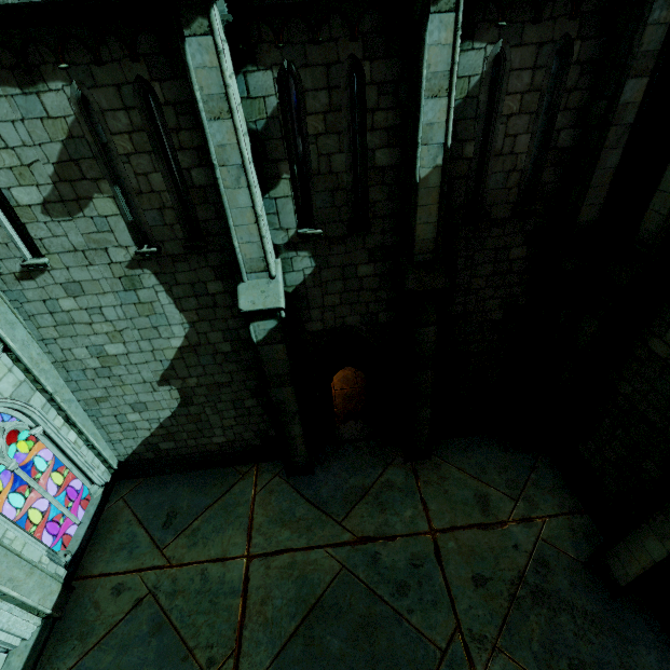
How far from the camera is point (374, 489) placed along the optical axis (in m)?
8.89

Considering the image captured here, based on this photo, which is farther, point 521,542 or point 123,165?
point 521,542

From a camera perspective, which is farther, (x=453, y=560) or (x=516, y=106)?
(x=453, y=560)

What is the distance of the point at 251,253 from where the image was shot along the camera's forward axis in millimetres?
6313

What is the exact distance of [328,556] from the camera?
7762mm

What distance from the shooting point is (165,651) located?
6709mm

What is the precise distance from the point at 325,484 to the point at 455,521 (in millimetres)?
3293

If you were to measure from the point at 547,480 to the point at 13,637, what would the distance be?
12010 mm

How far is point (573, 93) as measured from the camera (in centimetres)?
560

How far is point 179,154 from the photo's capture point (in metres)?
5.69

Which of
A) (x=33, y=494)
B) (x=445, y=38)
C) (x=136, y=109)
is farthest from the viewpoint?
(x=33, y=494)

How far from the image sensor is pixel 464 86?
17.8 ft

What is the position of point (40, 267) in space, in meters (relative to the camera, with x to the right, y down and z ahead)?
(-5.55, -1.28, 6.58)

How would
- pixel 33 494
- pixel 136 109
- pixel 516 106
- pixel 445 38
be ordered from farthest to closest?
pixel 33 494, pixel 516 106, pixel 136 109, pixel 445 38

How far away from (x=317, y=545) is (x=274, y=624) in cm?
162

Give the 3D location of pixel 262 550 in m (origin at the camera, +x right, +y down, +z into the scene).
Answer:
(-1.67, 4.98, 7.97)

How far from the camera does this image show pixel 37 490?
25.1ft

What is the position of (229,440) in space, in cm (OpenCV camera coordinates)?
(-293, 294, 961)

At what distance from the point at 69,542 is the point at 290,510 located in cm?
533

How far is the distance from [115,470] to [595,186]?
42.3 feet

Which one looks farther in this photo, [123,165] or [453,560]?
[453,560]

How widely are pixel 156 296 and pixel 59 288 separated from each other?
1.81m

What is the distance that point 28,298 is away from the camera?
6.96m
